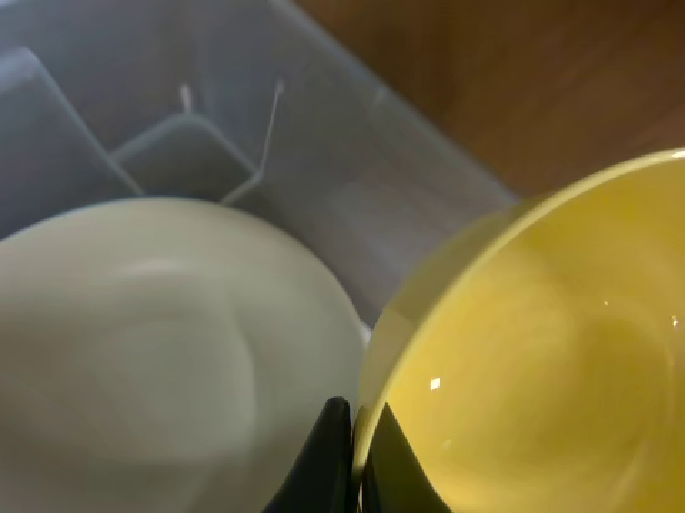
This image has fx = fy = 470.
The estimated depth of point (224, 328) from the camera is 26.7 cm.
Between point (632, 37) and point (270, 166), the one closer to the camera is point (270, 166).
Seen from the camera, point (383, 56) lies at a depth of 40.4 cm.
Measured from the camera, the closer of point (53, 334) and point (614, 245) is point (614, 245).
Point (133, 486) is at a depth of 23.9 cm.
